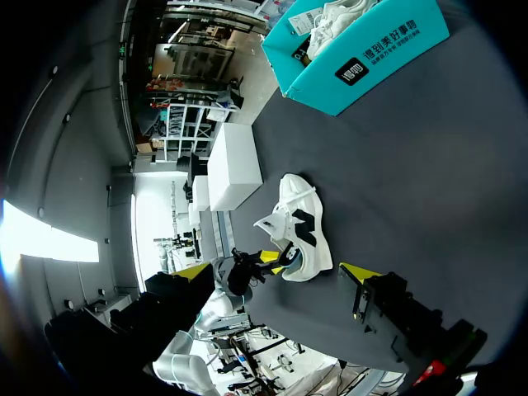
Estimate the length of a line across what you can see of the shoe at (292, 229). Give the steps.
Real size ≈ 13.9 cm
Edge pixels: (271, 240), (322, 214)
Apparent size = √((322 - 271)² + (240 - 214)²) = 57 px
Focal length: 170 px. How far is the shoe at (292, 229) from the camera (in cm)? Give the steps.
Distance from the camera = focal length × real size / apparent size = 170 × 13.9 / 57 = 41.5 cm
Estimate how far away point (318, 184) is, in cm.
43.8
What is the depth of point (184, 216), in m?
3.898
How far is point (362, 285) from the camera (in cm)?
7.3
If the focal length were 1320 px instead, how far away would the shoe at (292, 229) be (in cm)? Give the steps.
Distance from the camera = focal length × real size / apparent size = 1320 × 13.9 / 57 = 321.9 cm
